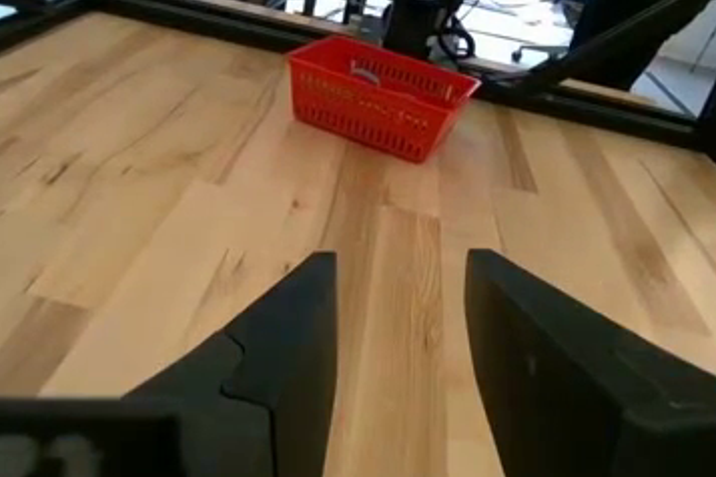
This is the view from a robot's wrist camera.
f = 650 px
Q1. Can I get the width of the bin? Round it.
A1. Approx. 15cm

